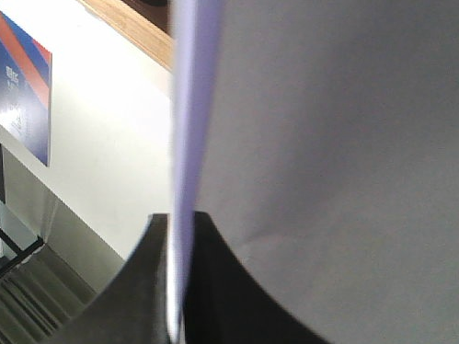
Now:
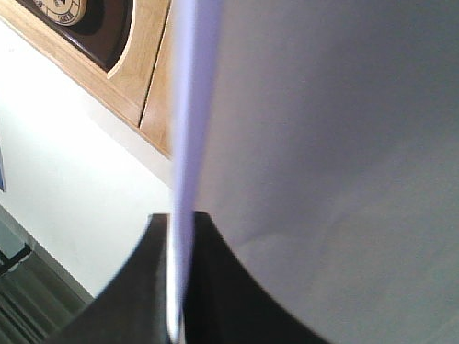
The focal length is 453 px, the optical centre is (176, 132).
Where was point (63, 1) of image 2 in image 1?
out of view
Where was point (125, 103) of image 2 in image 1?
hidden
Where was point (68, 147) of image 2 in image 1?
[126, 115]
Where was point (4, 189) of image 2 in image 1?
[47, 164]
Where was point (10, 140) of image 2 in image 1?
[63, 113]
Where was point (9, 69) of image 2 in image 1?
[74, 44]
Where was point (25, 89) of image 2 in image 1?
[88, 62]
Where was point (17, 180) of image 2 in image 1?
[65, 153]
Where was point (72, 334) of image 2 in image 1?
on the gripper
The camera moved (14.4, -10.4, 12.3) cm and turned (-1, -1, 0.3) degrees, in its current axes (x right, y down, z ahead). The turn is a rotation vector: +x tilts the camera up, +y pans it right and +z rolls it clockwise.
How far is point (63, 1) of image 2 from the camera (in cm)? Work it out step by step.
In image 1: out of view, so can't triangulate
Estimated depth ≈ 80.3 cm
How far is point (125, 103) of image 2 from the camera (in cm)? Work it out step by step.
In image 1: hidden, so can't triangulate
Estimated depth ≈ 85.8 cm
